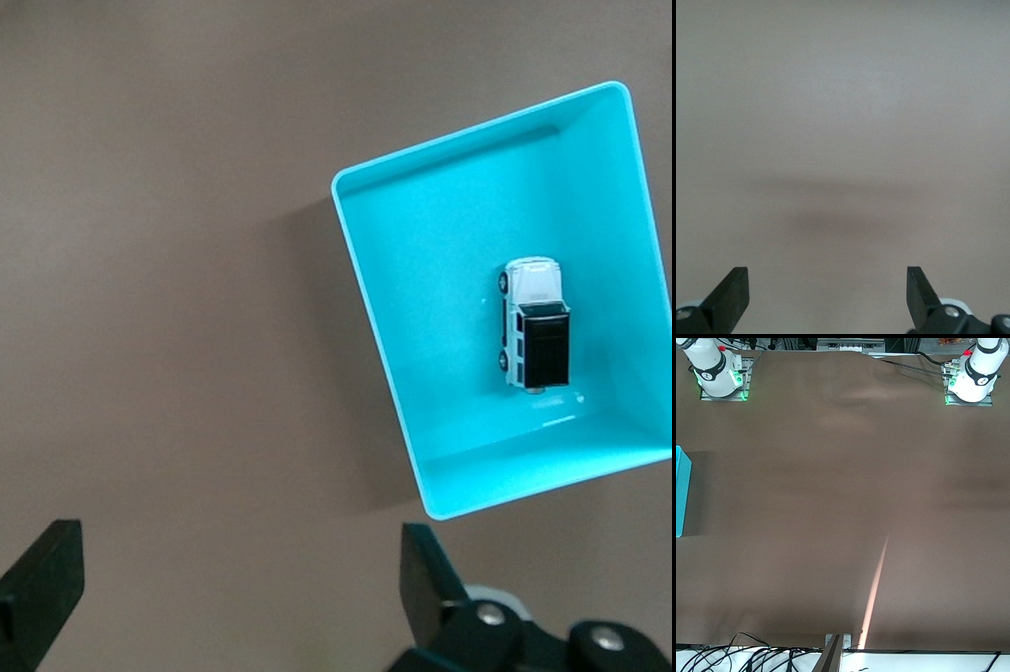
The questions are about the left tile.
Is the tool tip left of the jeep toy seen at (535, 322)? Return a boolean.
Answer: True
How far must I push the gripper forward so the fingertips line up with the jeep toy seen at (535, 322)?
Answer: Looks like 34.7cm.
